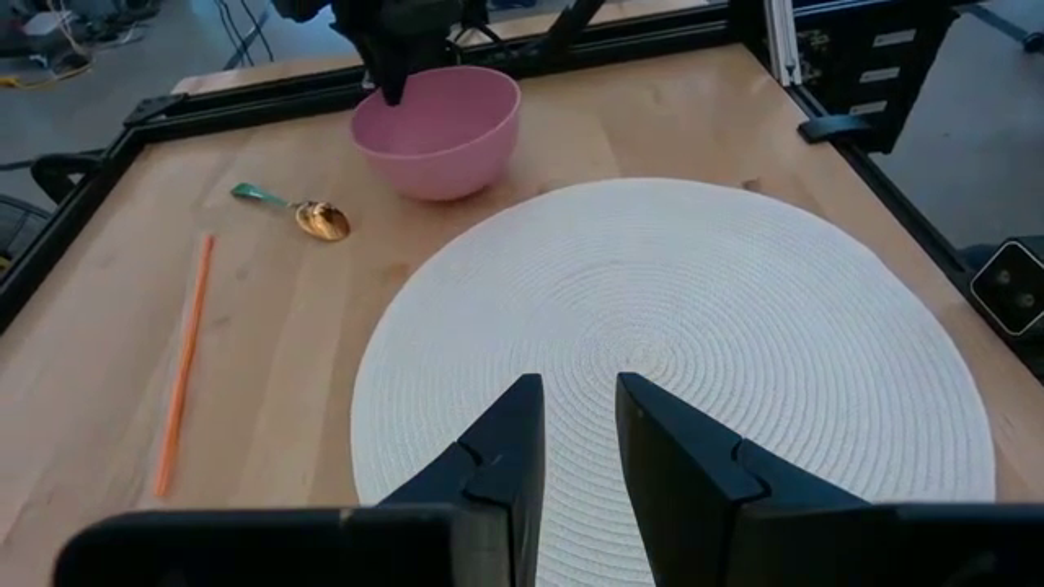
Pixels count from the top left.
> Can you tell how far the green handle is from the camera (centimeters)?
around 53.1 centimeters
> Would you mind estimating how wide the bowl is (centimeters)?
around 14.4 centimeters
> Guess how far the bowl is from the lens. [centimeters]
around 51.1 centimeters
